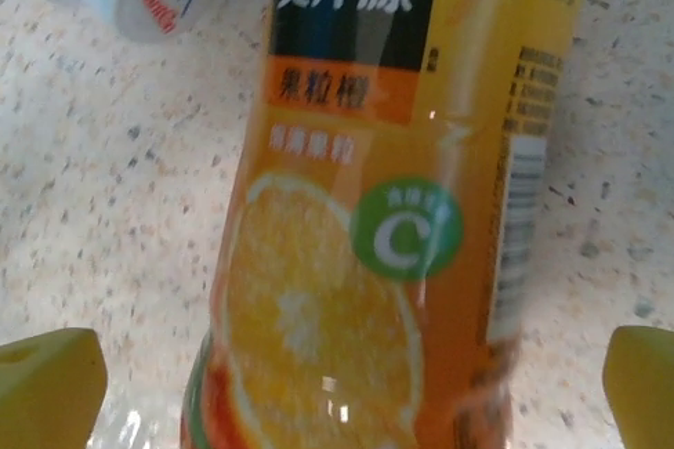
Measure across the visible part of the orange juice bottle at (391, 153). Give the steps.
Actual size ≈ 4.9 cm
Opposite edges: (249, 131), (539, 177)
Size in pixels = √((539 − 249)² + (177 − 131)²) = 294 px
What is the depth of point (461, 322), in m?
0.082
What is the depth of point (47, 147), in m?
0.174
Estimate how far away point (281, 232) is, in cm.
8.4
